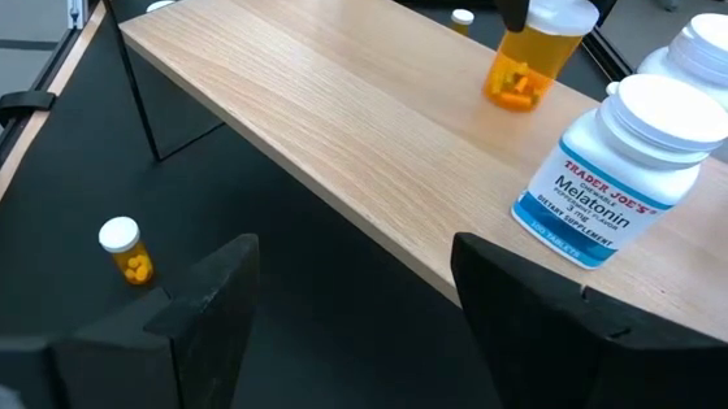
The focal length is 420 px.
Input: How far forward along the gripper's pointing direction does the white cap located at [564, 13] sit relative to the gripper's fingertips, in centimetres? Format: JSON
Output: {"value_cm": 15.6}
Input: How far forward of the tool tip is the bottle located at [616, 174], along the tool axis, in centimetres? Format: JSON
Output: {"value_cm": 6.2}
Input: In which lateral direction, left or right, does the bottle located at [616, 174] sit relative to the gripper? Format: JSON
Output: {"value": "right"}
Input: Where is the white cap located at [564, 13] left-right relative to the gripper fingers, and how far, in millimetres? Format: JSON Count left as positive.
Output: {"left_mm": -130}
